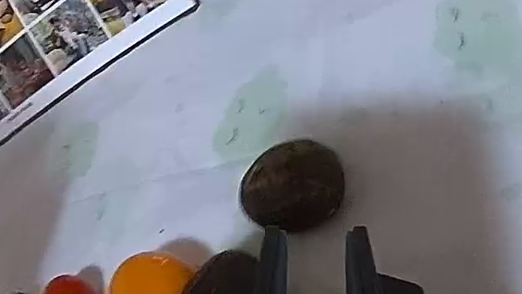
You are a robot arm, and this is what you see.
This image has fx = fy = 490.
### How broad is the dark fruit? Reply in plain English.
To fit around the dark fruit, the fingers should spread 42 mm.

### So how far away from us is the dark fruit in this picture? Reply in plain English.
Measured from the camera, the dark fruit is 182 mm away.

